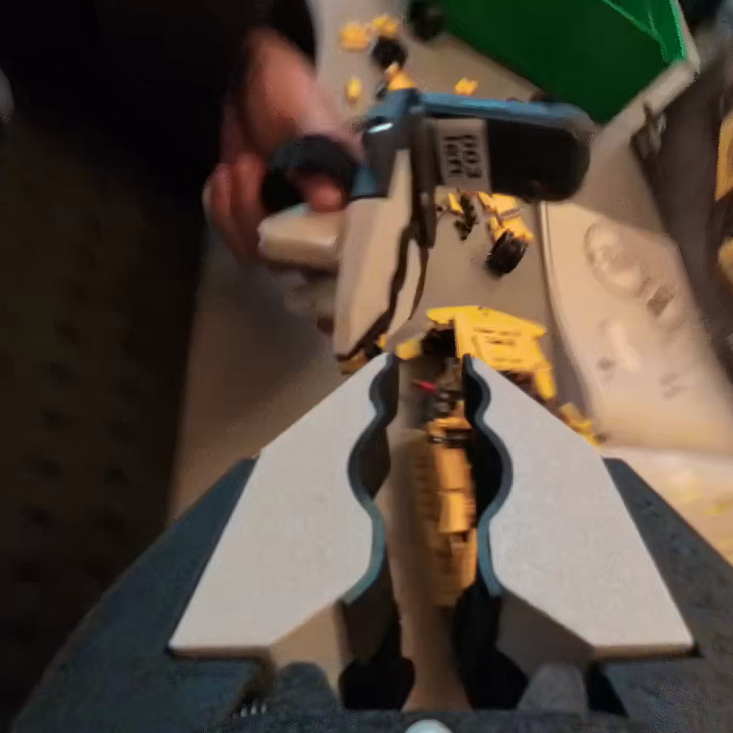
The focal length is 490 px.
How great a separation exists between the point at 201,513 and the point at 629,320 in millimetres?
457

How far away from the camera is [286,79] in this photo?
0.258 m

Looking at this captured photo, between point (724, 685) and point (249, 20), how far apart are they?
0.301m

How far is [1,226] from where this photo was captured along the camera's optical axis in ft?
0.904

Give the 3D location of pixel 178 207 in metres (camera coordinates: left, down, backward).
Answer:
(0.104, -0.088, -0.314)

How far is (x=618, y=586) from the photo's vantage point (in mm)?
63

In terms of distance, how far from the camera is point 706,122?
1.661 ft

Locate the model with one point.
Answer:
(486,346)

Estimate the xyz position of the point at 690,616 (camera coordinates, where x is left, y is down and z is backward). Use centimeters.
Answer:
(-4.4, 3.4, -5.8)

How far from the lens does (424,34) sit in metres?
0.505

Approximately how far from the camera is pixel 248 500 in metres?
0.087

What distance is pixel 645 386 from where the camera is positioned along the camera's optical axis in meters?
0.389

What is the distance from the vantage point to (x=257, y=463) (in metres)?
0.096

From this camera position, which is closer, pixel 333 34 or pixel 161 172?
pixel 161 172

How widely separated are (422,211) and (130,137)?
0.576 feet

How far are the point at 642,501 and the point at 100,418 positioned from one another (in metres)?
0.241

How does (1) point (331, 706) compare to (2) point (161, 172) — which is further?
(2) point (161, 172)
